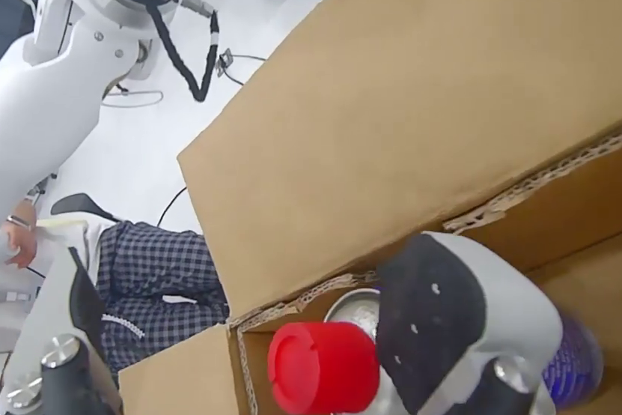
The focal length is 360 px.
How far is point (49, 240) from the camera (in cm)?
82.6
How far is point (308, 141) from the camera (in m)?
0.18
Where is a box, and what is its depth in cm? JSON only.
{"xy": [489, 84], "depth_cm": 12.7}
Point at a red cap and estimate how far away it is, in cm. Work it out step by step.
Position in the image: (323, 366)
Edges: (322, 323), (324, 413)
Size in the image = sqrt((324 - 322)^2 + (413 - 323)^2) = 90 px
True size: about 3.0 cm
Distance = focal length * true size / size in the image = 360 * 3.0 / 90 = 12.0 cm
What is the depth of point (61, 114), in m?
0.30
